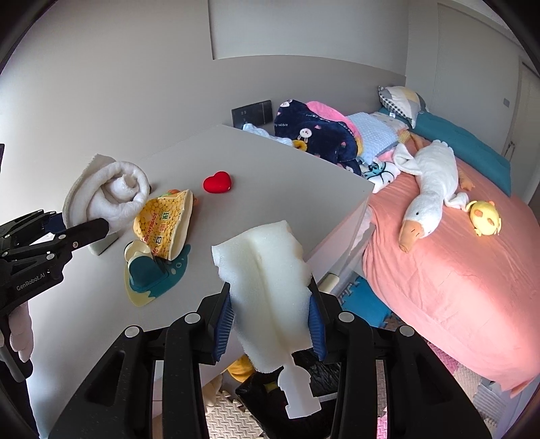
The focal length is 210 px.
Q1. The white goose plush sits toward which compass direction, west or east, if this photo was taken with the camera level and looking south?
(A) west
(B) east
A1. A

Q2. Suppose a lens blur is added that grows stronger with distance from the camera. Which of the red heart or the white goose plush would be more blurred?
(A) the white goose plush
(B) the red heart
A2. A

Q3. Of the statements the red heart is nearer or the white goose plush is nearer, regarding closeness to the lens, which one holds?
(A) the white goose plush is nearer
(B) the red heart is nearer
A3. B

Q4. Suppose the red heart stays put and the white goose plush gets nudged toward it. Seen from the camera, does the white goose plush slide left or right?
(A) right
(B) left
A4. B

